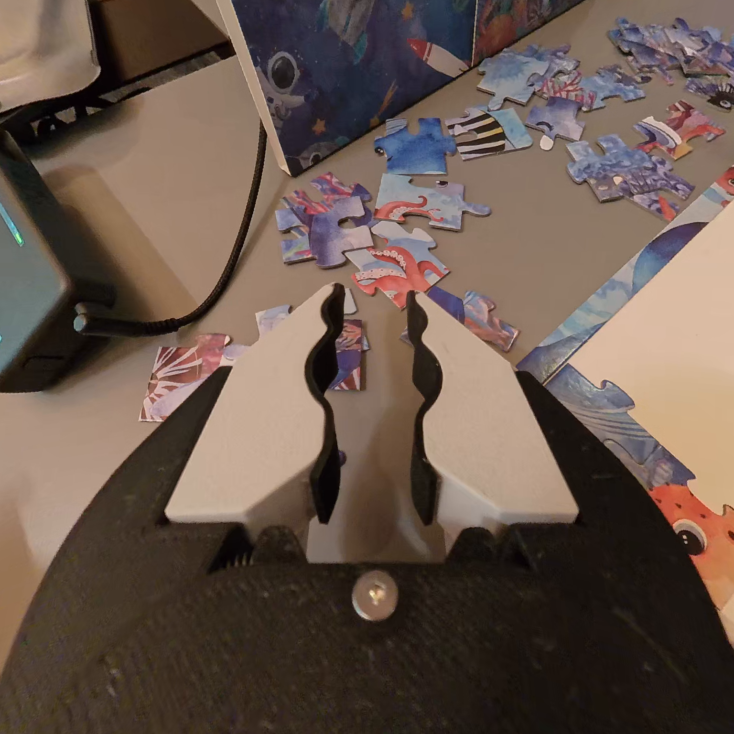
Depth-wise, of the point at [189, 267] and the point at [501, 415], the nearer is the point at [501, 415].
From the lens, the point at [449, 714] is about 4.4 cm away.
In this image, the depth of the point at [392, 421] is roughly 16.7 cm.
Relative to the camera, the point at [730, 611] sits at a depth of 14.0 cm.
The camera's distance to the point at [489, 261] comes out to 19.2 cm.
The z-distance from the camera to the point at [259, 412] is 8.5 cm.
